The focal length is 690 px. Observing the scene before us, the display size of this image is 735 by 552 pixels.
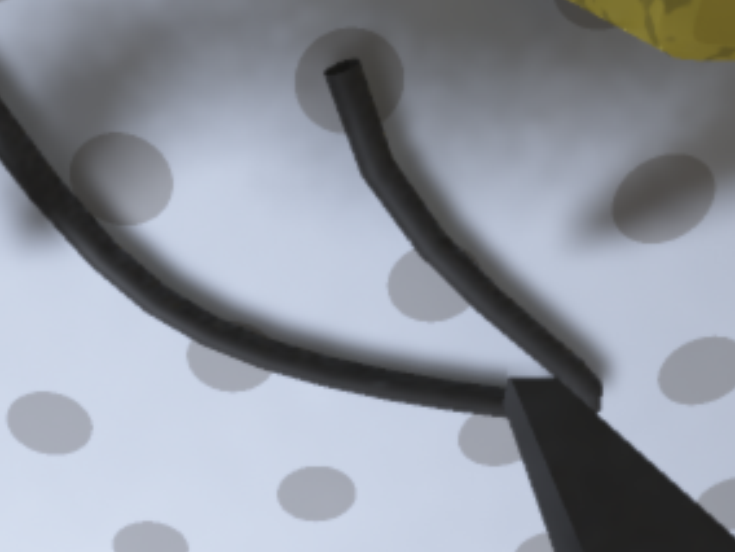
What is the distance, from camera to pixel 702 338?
5.17 inches

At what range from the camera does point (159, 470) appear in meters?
0.138

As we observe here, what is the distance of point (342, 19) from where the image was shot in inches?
3.69

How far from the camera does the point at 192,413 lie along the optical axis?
130mm

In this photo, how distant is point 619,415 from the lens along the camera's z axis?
5.51 inches
